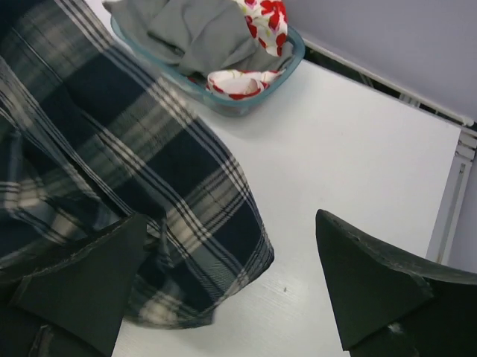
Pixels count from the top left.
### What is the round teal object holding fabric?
A basket or tub

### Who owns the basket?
The photo can't show who owns it.

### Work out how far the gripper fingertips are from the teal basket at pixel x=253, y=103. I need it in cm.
38.1 cm.

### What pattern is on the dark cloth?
A plaid of pale crossing lines

